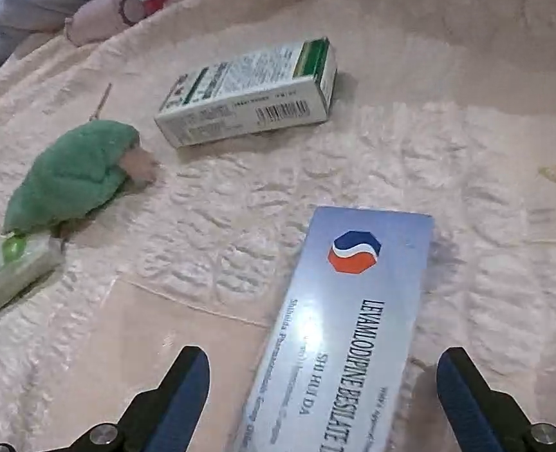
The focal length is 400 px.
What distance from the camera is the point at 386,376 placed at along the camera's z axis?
4.02 inches

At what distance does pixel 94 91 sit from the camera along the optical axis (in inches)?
14.21

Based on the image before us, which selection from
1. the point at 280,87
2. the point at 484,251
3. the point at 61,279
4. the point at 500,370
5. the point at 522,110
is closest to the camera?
the point at 500,370

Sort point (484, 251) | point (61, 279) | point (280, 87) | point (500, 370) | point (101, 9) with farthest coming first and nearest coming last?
point (101, 9), point (61, 279), point (280, 87), point (484, 251), point (500, 370)

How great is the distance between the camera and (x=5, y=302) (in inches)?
8.58

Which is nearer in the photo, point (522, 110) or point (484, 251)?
point (484, 251)

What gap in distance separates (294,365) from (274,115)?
0.14 m

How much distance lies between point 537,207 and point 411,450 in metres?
0.10

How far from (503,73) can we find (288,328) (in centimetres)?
17.2

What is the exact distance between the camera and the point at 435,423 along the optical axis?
10.1 cm

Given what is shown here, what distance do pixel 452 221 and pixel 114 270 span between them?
169mm

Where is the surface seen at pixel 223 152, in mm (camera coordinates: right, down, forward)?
(-32, -42, 228)

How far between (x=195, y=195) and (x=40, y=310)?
119 mm

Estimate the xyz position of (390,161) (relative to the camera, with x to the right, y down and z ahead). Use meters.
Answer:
(0.050, -0.029, 0.173)

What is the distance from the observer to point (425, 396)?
10.9 centimetres

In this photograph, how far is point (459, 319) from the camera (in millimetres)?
121

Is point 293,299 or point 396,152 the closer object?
point 293,299

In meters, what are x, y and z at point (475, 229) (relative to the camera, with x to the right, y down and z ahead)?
(0.074, 0.001, 0.137)

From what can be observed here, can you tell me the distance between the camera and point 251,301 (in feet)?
0.53

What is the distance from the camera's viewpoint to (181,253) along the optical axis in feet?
0.63

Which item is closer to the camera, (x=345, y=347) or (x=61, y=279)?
(x=345, y=347)

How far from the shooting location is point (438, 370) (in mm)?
103

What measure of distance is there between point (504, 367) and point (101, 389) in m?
0.17
